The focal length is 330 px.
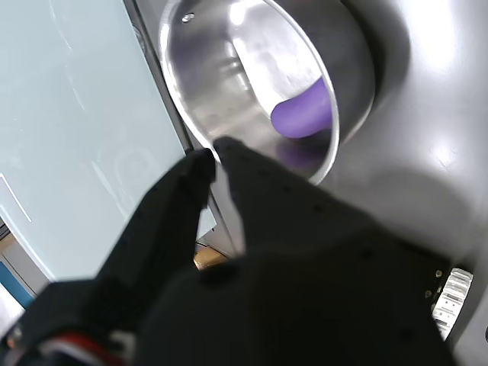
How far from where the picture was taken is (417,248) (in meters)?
0.346

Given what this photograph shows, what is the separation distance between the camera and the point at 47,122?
1.477ft

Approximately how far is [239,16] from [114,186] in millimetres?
364

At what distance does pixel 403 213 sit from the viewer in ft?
1.114

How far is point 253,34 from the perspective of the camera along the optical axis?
335 mm

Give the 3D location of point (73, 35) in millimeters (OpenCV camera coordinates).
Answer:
(-271, -250, 440)

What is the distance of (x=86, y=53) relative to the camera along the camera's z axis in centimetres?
46.4

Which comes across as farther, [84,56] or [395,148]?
[84,56]

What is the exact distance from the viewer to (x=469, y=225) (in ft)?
0.892

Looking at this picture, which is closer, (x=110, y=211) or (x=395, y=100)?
(x=395, y=100)

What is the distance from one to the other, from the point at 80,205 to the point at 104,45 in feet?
0.909

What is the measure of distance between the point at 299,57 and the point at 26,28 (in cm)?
42.7

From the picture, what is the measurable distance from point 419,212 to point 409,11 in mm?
217

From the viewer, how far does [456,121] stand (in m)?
0.234

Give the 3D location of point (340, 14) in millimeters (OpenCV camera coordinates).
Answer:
(85, -140, 227)

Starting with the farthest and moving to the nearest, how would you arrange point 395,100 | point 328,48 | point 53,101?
point 53,101, point 395,100, point 328,48

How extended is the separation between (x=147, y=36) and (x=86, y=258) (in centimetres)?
41.2

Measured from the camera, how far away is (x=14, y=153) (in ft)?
1.391

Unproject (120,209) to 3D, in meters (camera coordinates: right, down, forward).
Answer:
(-0.209, 0.043, 0.564)

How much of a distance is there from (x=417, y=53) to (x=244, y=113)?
0.705 feet

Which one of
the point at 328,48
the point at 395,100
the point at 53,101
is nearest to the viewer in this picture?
the point at 328,48

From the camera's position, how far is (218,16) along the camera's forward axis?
31.7 cm
